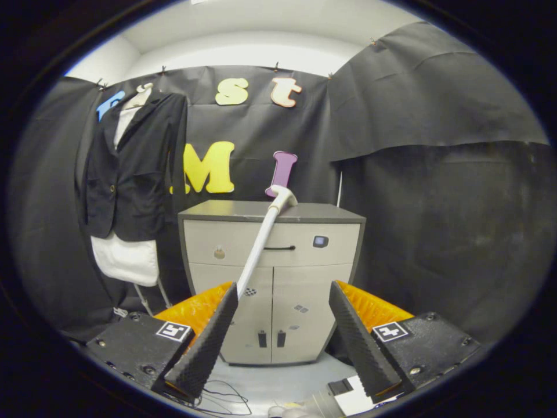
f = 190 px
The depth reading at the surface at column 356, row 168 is 877 mm.
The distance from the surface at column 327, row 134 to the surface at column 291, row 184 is 399 mm.
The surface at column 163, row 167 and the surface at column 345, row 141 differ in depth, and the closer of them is the surface at column 163, row 167.
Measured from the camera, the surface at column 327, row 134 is 982 mm away.
